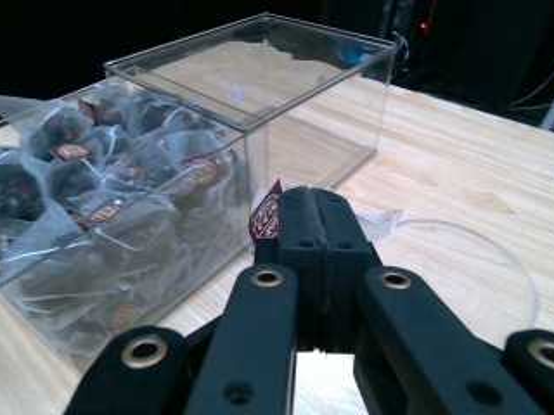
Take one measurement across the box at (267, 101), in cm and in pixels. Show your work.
Real size: about 24.5 cm
Edge pixels: (106, 64), (380, 128)
Size in pixels = sqrt((380 - 106)^2 + (128 - 64)^2) = 281 px
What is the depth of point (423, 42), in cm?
183.1
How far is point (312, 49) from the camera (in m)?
0.38
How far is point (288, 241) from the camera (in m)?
0.09
